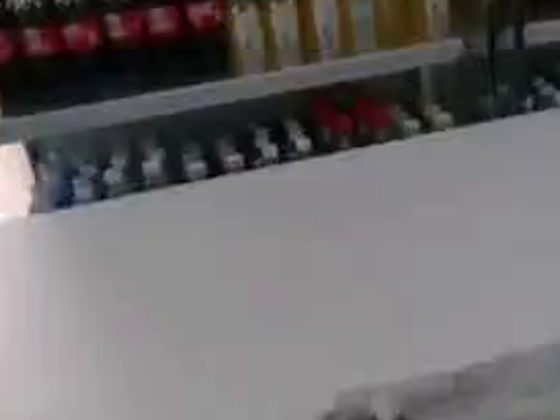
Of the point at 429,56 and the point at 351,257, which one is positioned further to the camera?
the point at 429,56

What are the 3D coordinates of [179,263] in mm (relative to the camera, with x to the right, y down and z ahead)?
(-60, 34, 422)

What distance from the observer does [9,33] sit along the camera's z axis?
48.25 inches

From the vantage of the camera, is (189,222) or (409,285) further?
(189,222)

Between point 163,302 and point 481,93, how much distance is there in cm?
106.9

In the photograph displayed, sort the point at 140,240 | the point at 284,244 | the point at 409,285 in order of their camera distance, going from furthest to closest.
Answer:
1. the point at 140,240
2. the point at 284,244
3. the point at 409,285

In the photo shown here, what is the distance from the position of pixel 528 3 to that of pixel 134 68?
76.3 centimetres

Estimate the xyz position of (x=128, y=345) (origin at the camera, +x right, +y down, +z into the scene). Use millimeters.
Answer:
(-75, 68, 343)

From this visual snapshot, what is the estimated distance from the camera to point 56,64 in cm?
125.5

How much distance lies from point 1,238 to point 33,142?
1.148 metres

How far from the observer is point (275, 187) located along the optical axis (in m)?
0.515

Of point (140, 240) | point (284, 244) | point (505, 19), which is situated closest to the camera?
point (284, 244)

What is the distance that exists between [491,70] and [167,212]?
925 mm

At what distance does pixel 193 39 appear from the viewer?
4.163ft

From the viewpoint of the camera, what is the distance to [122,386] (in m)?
0.311

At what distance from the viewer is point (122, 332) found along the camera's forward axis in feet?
1.164

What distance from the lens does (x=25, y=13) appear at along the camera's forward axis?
121.7 cm

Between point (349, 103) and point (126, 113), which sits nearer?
point (126, 113)

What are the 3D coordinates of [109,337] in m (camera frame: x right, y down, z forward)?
(-0.087, 0.066, 0.355)

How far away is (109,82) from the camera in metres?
1.277

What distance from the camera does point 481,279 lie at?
13.44 inches

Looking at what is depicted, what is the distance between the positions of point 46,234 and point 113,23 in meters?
0.810

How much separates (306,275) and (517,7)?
3.234 feet
